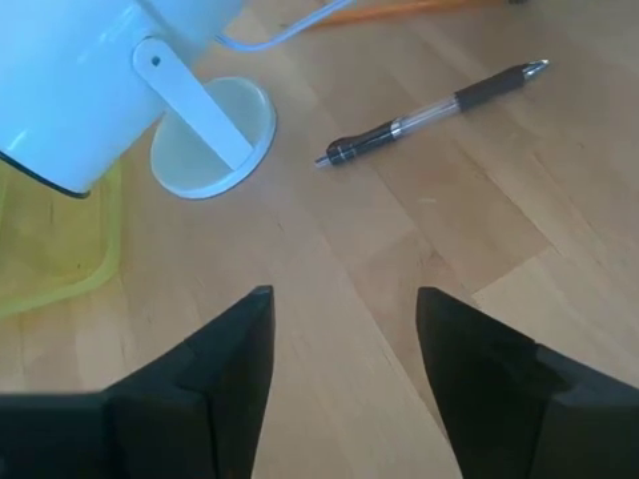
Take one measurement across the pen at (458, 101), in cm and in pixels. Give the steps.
Real span ≈ 14.9 cm
Endpoints: (315, 162), (547, 65)
Span in pixels = √((547 − 315)² + (162 − 65)²) = 251 px
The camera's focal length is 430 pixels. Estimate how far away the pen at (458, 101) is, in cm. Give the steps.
Distance from the camera = focal length × real span ÷ span in pixels = 430 × 14.9 ÷ 251 = 25.5 cm
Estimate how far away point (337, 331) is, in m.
0.231
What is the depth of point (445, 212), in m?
0.237
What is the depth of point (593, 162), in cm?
21.8
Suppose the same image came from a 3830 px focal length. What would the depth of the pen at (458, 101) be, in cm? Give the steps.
Distance from the camera = focal length × real span ÷ span in pixels = 3830 × 14.9 ÷ 251 = 227.4 cm
